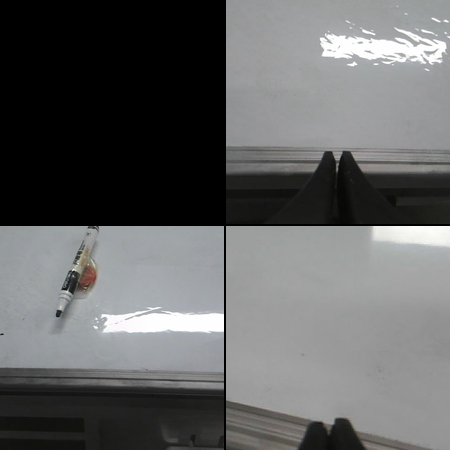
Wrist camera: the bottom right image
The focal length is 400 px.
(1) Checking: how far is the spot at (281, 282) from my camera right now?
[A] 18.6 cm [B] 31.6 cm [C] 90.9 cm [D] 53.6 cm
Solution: A
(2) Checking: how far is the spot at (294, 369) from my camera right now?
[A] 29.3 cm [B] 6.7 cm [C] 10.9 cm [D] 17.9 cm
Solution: D
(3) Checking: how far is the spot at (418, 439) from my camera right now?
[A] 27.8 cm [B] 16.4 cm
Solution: B
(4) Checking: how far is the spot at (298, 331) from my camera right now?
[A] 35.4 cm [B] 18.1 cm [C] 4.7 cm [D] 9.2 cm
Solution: B
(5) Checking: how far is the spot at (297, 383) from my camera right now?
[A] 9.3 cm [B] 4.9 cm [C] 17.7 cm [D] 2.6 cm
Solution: C
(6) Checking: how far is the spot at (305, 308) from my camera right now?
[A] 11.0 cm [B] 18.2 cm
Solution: B
